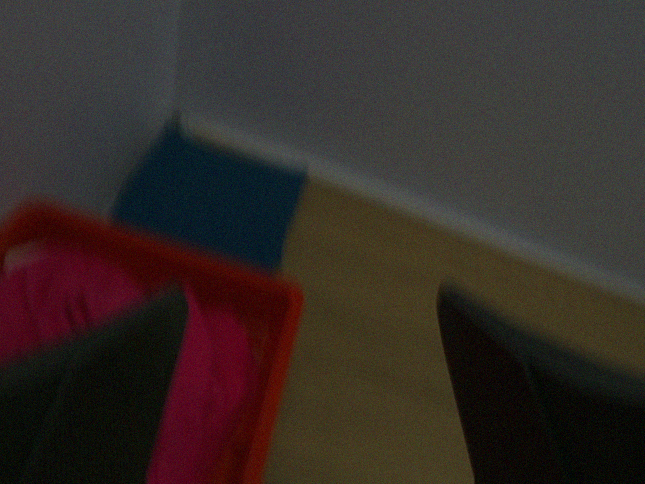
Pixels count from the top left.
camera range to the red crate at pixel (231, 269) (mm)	481
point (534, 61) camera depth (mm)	583
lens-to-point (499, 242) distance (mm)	769
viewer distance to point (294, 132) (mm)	739
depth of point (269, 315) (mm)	509
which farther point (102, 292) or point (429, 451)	point (429, 451)
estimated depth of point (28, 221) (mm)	442
